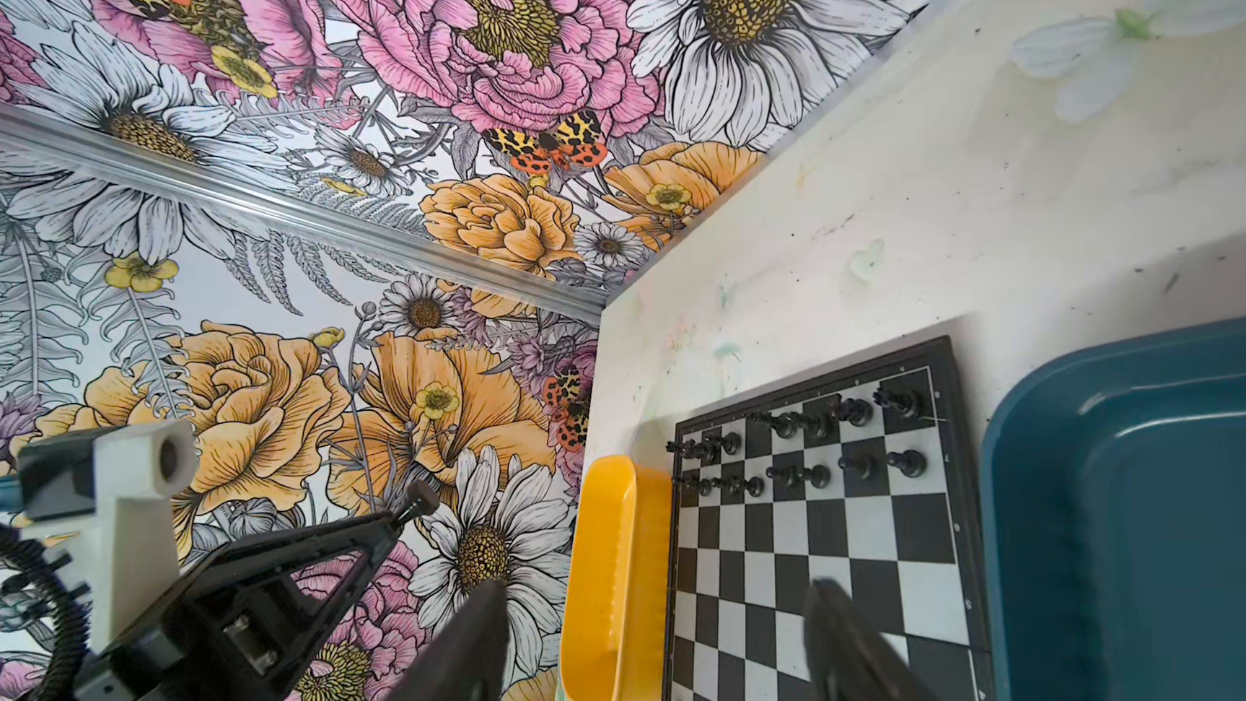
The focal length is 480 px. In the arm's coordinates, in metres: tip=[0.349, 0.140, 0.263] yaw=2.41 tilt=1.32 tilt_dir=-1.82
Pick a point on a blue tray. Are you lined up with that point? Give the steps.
Blue tray: at (1171, 453)
Spot straight below the gripper: (1176, 629)
Error right in the picture: about 0.027 m
Error up in the picture: about 0.062 m
Picture right, in the arm's axes = (cos(yaw), sin(yaw)) = (cos(2.41), sin(2.41)) = (-0.744, 0.668)
Picture up, in the arm's axes = (-sin(yaw), cos(yaw)) = (-0.668, -0.744)
Move = error right * picture right + error up * picture up = 0.027 * (-0.744, 0.668) + 0.062 * (-0.668, -0.744) = (-0.062, -0.028) m
New position = tip + move = (0.349, 0.140) + (-0.062, -0.028) = (0.287, 0.112) m
Distance to move = sqrt((-0.062)^2 + (-0.028)^2) = 0.068 m
Lined up (within 0.02 m)? 0.068 >= 0.02, so no
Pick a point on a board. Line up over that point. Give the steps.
Board: at (887, 533)
Spot straight below the gripper: (1176, 629)
Error right in the picture: about -0.113 m
Error up in the picture: about 0.052 m
Picture right, in the arm's axes = (cos(yaw), sin(yaw)) = (cos(2.41), sin(2.41)) = (-0.744, 0.668)
Picture up, in the arm's axes = (-sin(yaw), cos(yaw)) = (-0.668, -0.744)
Move = error right * picture right + error up * picture up = -0.113 * (-0.744, 0.668) + 0.052 * (-0.668, -0.744) = (0.049, -0.114) m
New position = tip + move = (0.349, 0.140) + (0.049, -0.114) = (0.398, 0.026) m
Distance to move = sqrt(0.049^2 + (-0.114)^2) = 0.124 m
Lined up before moving (within 0.02 m)? 0.124 >= 0.02, so no
